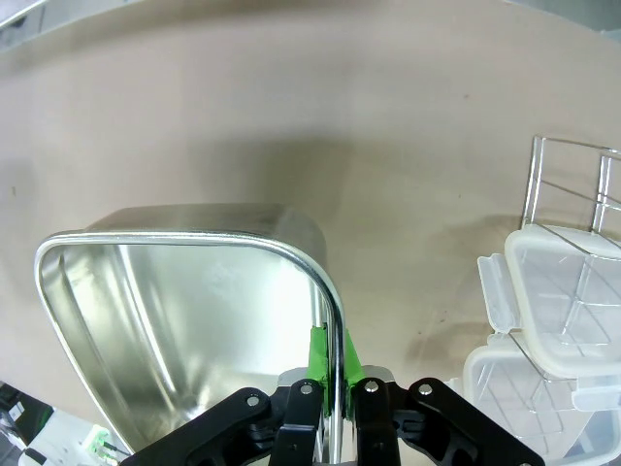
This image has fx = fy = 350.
In the actual world, pixel column 16, row 122 is how far from pixel column 283, row 200? (in millimeters) Digits only.
361

is pixel column 16, row 122 nearer to camera compared to pixel column 38, row 319
True or false?
true

Compare the depth of pixel column 537, row 184 and pixel column 60, row 184. Which is farther?
pixel column 60, row 184

